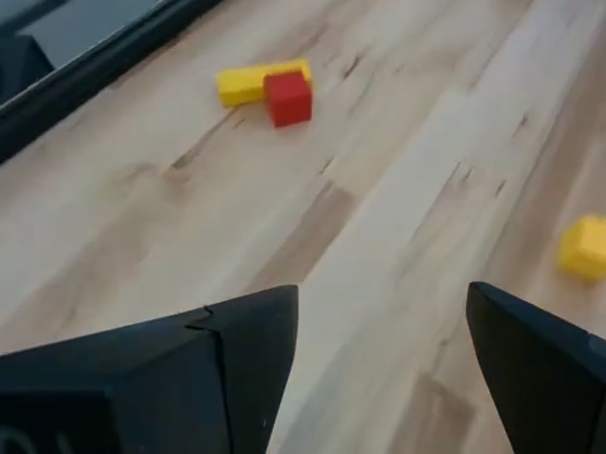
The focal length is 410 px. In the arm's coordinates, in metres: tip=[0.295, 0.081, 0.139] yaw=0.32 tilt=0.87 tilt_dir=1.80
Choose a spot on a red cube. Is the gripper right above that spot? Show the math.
Red cube: pixel (288, 92)
Where the gripper would land: (337, 388)
Gap right in the picture ≈ -0.041 m
Gap up in the picture ≈ 0.203 m
Picture right, in the arm's axes = (cos(yaw), sin(yaw)) = (cos(0.32), sin(0.32)) = (0.949, 0.315)
Picture up, in the arm's axes = (-sin(yaw), cos(yaw)) = (-0.315, 0.949)
Move = gap right × picture right + gap up × picture up = -0.041 × (0.949, 0.315) + 0.203 × (-0.315, 0.949) = (-0.103, 0.180) m
Target = tip + move = (0.295, 0.081) + (-0.103, 0.180) = (0.192, 0.261) m
Distance to move = √((-0.103)² + 0.180²) = 0.207 m
Lined up (within 0.02 m)? 0.207 ≥ 0.02, so no
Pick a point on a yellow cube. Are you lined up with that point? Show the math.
Yellow cube: pixel (595, 246)
Where the gripper would land: (337, 388)
Gap right in the picture ≈ 0.167 m
Gap up in the picture ≈ 0.086 m
Picture right, in the arm's axes = (cos(yaw), sin(yaw)) = (cos(0.32), sin(0.32)) = (0.949, 0.315)
Picture up, in the arm's axes = (-sin(yaw), cos(yaw)) = (-0.315, 0.949)
Move = gap right × picture right + gap up × picture up = 0.167 × (0.949, 0.315) + 0.086 × (-0.315, 0.949) = (0.131, 0.134) m
Target = tip + move = (0.295, 0.081) + (0.131, 0.134) = (0.426, 0.215) m
Distance to move = √(0.131² + 0.134²) = 0.187 m
Lined up (within 0.02 m)? 0.187 ≥ 0.02, so no
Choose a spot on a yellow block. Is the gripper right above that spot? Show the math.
Yellow block: pixel (241, 90)
Where the gripper would land: (337, 388)
Gap right in the picture ≈ -0.079 m
Gap up in the picture ≈ 0.217 m
Picture right, in the arm's axes = (cos(yaw), sin(yaw)) = (cos(0.32), sin(0.32)) = (0.949, 0.315)
Picture up, in the arm's axes = (-sin(yaw), cos(yaw)) = (-0.315, 0.949)
Move = gap right × picture right + gap up × picture up = -0.079 × (0.949, 0.315) + 0.217 × (-0.315, 0.949) = (-0.143, 0.181) m
Target = tip + move = (0.295, 0.081) + (-0.143, 0.181) = (0.152, 0.262) m
Distance to move = √((-0.143)² + 0.181²) = 0.231 m
Lined up (within 0.02 m)? 0.231 ≥ 0.02, so no
